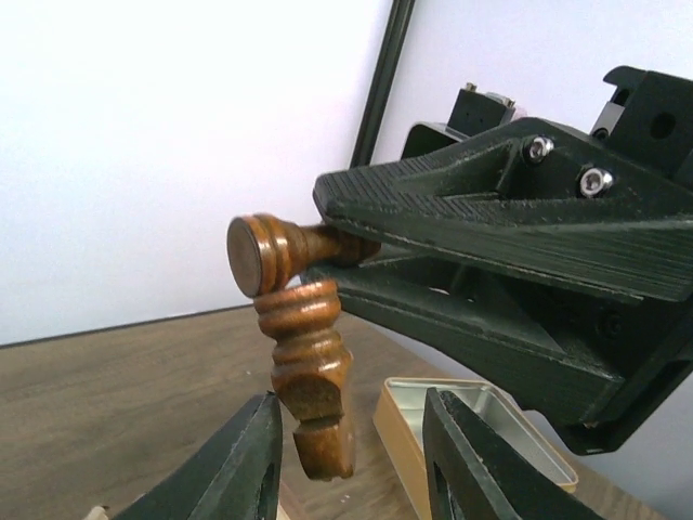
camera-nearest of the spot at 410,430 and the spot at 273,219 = spot at 273,219
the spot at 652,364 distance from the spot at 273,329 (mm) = 89
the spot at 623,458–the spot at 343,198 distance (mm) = 716
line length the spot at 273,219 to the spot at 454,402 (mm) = 51
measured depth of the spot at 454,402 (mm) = 83
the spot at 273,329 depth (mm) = 81
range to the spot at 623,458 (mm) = 606
